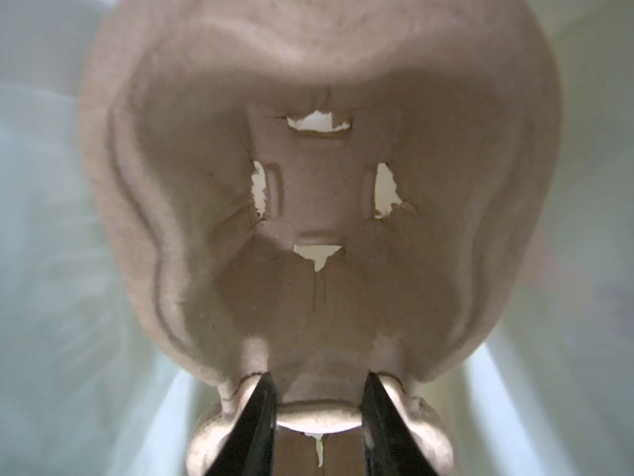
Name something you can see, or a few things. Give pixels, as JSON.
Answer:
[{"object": "brown pulp carrier", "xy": [318, 185]}]

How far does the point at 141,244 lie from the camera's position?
7.5cm

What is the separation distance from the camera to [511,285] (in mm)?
83

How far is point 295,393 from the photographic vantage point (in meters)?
0.087

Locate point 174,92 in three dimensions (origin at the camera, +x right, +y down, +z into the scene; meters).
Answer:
(-0.032, -0.031, 0.061)

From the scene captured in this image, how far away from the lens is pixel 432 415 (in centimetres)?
9.1

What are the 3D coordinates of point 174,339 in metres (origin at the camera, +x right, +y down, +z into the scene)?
(-0.045, 0.030, 0.085)

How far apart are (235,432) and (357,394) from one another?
1.47 inches

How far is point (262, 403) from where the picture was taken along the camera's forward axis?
75mm

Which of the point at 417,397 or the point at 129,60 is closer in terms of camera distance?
the point at 129,60

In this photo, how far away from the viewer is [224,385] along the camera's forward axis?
0.088m

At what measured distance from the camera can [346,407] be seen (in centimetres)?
8.5

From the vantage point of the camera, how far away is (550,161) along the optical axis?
0.228 ft

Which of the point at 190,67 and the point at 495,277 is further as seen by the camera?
the point at 495,277

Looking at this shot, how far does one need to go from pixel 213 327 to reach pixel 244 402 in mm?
24

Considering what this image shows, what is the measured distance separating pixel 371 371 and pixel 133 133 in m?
0.090
